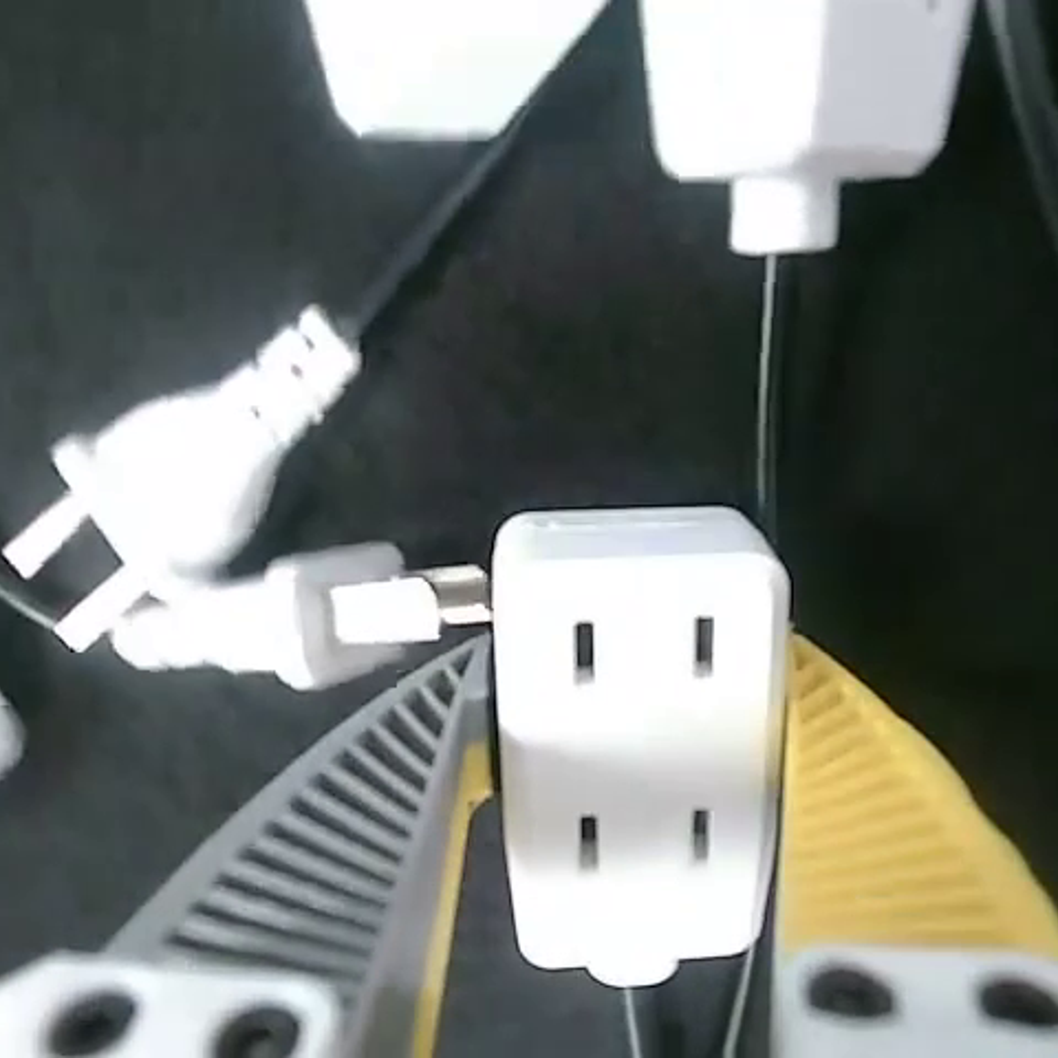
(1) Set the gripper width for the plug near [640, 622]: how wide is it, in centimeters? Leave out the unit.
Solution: 3.0
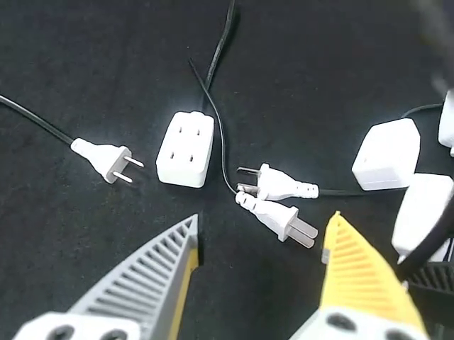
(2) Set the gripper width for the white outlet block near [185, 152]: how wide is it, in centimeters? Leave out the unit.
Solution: 3.0
